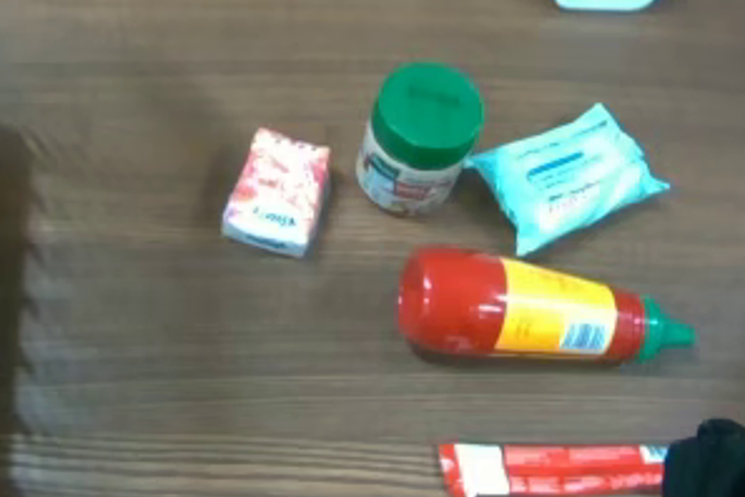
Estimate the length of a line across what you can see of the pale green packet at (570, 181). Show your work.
Actual size ≈ 6.8 cm
Edge pixels: (548, 132), (590, 223)
Apparent size = √((590 - 548)² + (223 - 132)²) = 100 px
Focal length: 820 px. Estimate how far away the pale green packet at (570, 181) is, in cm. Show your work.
Distance from the camera = focal length × actual size / apparent size = 820 × 6.8 / 100 = 55.8 cm
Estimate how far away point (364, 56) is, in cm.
62.0
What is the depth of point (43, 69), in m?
0.585
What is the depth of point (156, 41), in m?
0.608
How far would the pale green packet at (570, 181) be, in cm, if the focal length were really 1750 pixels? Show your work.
Distance from the camera = focal length × actual size / apparent size = 1750 × 6.8 / 100 = 119.0 cm
